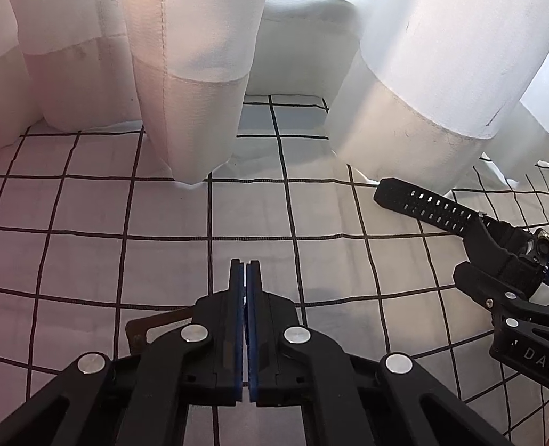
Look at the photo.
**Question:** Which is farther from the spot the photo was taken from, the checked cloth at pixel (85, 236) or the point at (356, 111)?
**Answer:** the point at (356, 111)

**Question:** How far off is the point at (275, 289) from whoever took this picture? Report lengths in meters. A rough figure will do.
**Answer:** 0.17 m

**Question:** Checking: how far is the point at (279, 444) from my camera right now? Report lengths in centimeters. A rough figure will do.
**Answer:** 13 cm

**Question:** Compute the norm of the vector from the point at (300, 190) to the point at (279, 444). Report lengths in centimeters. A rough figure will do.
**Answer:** 15 cm

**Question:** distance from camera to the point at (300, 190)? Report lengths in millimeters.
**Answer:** 206 mm

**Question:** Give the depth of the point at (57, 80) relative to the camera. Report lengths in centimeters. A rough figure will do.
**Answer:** 15 cm

